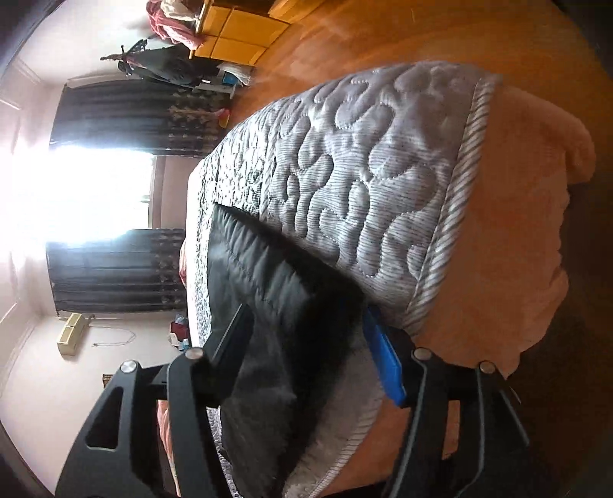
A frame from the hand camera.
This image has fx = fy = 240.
Operator: Can you measure the bedspread seen at (364, 172) to the spot at pixel (164, 351)?
Robot: 317.6 centimetres
Operator: State how much farther from the camera the spot at pixel (153, 325) is than the bedspread seen at (364, 172).
Robot: 266.5 centimetres
Operator: How far off is the spot at pixel (136, 349) from whoever took this picture?
Robot: 221.2 centimetres
Operator: Compute the depth of the spot at pixel (381, 192) in camera coordinates.
Robot: 10.0 centimetres
Operator: How far away from the viewer does the spot at pixel (351, 345) sit?
Robot: 12.6 centimetres
Operator: Looking at this photo, would you say the spot at pixel (144, 274) is nearer to the camera than the spot at pixel (164, 351)?
Robot: no
Operator: Need depth of the spot at pixel (381, 84) from the camera.
Robot: 9.7 centimetres
Operator: So how far is the spot at pixel (144, 274) from the spot at pixel (153, 325)?
Robot: 76.7 centimetres
